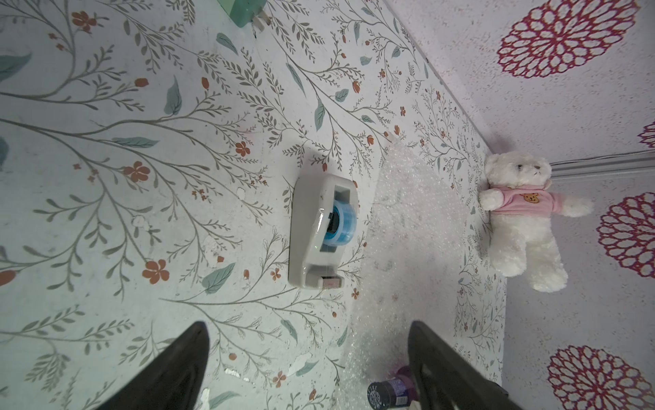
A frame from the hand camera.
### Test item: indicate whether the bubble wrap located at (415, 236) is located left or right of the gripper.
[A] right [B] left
A

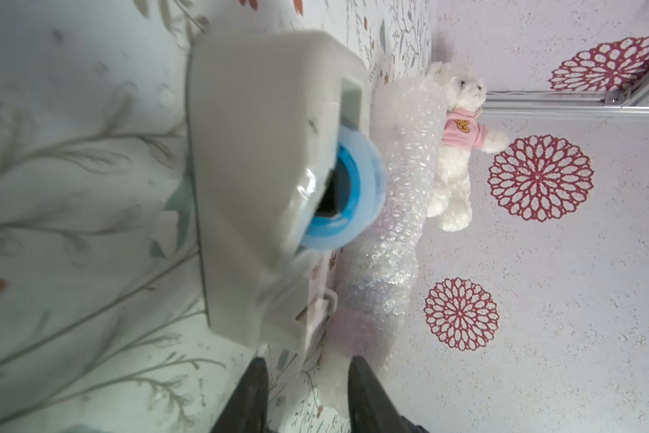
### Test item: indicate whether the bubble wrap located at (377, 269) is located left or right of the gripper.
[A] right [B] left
A

